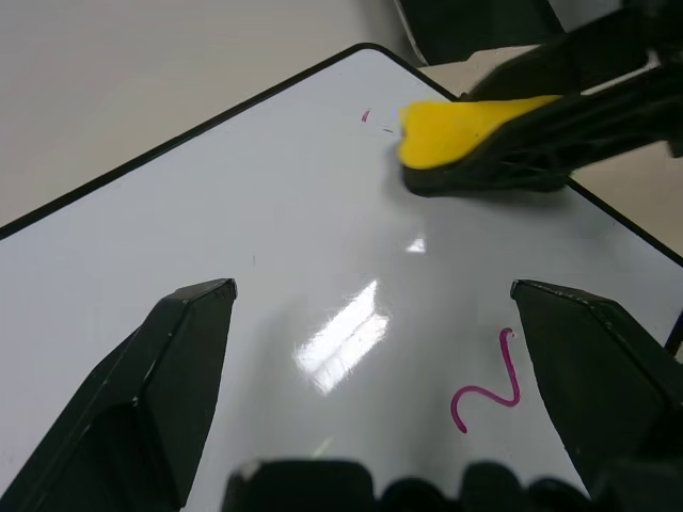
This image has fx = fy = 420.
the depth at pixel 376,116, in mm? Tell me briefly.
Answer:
The z-distance from the camera to pixel 376,116 is 201 millimetres.
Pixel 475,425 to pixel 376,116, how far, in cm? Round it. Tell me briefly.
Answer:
The Euclidean distance from pixel 475,425 to pixel 376,116 measures 14 centimetres.
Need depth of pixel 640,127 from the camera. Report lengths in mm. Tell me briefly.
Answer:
From the lens, pixel 640,127 is about 127 millimetres away.
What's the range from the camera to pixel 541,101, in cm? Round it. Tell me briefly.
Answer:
The estimated depth of pixel 541,101 from the camera is 17 centimetres.
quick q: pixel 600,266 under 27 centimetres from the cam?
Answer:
Yes.
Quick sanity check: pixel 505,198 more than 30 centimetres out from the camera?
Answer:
No.
